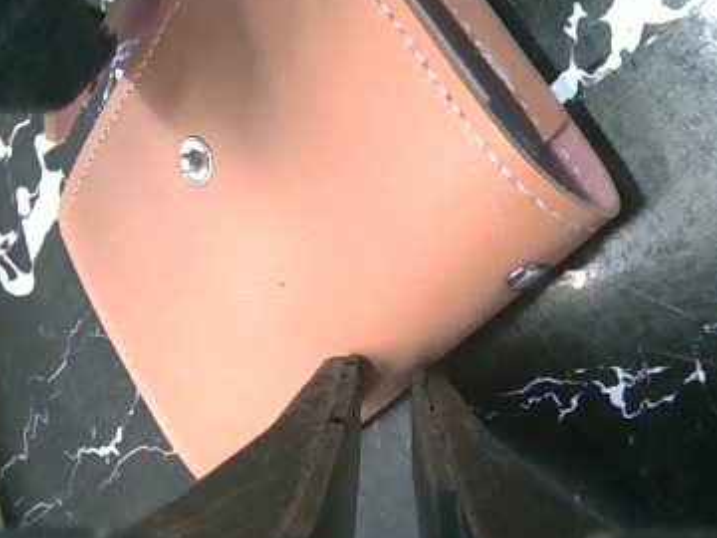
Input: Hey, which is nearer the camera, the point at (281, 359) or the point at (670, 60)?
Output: The nearer one is the point at (670, 60).
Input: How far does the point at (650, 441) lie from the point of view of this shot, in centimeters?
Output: Depth: 12.6 cm.
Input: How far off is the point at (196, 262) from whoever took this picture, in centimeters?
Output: 16.2 cm from the camera.
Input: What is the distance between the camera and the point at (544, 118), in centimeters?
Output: Estimated at 12.3 cm.
